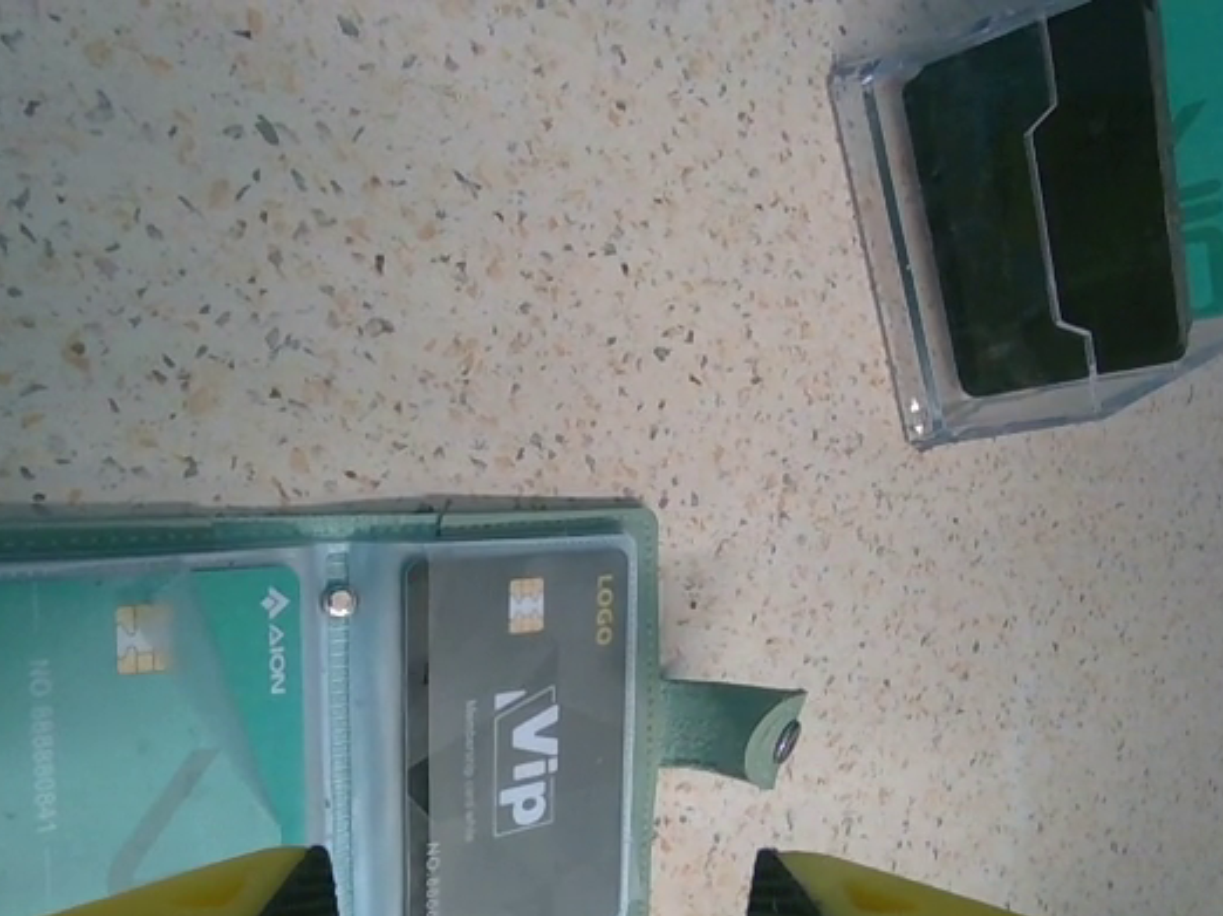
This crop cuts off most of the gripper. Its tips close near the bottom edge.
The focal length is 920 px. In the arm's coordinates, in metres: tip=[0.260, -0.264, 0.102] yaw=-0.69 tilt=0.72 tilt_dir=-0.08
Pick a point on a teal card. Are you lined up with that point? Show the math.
Teal card: pixel (120, 739)
Spot straight below the gripper: (278, 727)
Offset right in the image ~ -0.025 m
Offset up in the image ~ 0.002 m
Image right, in the arm's axes = (cos(yaw), sin(yaw)) = (cos(-0.69), sin(-0.69)) = (0.771, -0.637)
Image up, in the arm's axes = (-sin(yaw), cos(yaw)) = (0.637, 0.771)
Move = offset right * image right + offset up * image up = -0.025 * (0.771, -0.637) + 0.002 * (0.637, 0.771) = (-0.018, 0.017) m
Goal = tip + move = (0.260, -0.264) + (-0.018, 0.017) = (0.242, -0.247) m
Distance to move = sqrt((-0.018)**2 + 0.017**2) = 0.025 m
Lined up (within 0.02 m)? 0.025 >= 0.02, so no
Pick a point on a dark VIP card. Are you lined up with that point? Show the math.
Dark VIP card: pixel (516, 638)
Spot straight below the gripper: (278, 727)
Offset right in the image ~ 0.049 m
Offset up in the image ~ 0.011 m
Image right, in the arm's axes = (cos(yaw), sin(yaw)) = (cos(-0.69), sin(-0.69)) = (0.771, -0.637)
Image up, in the arm's axes = (-sin(yaw), cos(yaw)) = (0.637, 0.771)
Move = offset right * image right + offset up * image up = 0.049 * (0.771, -0.637) + 0.011 * (0.637, 0.771) = (0.045, -0.023) m
Goal = tip + move = (0.260, -0.264) + (0.045, -0.023) = (0.305, -0.287) m
Distance to move = sqrt(0.045**2 + (-0.023)**2) = 0.051 m
Lined up (within 0.02 m)? 0.051 >= 0.02, so no
